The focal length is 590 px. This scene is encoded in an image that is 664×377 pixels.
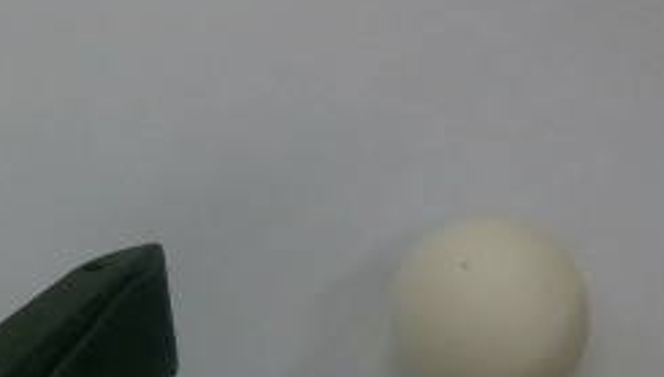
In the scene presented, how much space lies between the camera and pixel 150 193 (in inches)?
6.45

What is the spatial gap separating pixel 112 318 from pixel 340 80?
0.475 ft

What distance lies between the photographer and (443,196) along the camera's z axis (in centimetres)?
16.6

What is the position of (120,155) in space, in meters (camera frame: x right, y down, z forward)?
(-0.059, -0.009, 0.173)

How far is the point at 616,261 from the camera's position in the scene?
0.495ft

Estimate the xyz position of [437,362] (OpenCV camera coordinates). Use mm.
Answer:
(19, 32, 104)

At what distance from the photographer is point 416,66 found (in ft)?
0.678

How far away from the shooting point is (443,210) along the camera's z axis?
0.162 metres

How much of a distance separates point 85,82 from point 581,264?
6.25 inches

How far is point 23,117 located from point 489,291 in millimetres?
148

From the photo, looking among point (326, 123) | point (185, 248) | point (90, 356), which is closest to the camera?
point (90, 356)

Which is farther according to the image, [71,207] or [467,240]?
[71,207]

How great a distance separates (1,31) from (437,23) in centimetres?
15.1

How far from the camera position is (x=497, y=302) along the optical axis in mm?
100

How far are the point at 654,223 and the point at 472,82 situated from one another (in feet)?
0.249

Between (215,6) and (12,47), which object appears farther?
(215,6)

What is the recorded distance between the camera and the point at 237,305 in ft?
0.461

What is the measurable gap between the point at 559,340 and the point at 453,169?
0.259 ft

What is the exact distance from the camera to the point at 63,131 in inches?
7.07

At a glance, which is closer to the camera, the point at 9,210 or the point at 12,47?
the point at 9,210

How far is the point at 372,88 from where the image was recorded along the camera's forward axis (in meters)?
0.198

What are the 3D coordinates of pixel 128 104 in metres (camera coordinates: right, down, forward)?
(-0.061, -0.025, 0.188)

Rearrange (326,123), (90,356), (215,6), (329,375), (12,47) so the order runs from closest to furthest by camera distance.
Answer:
(90,356) < (329,375) < (326,123) < (12,47) < (215,6)
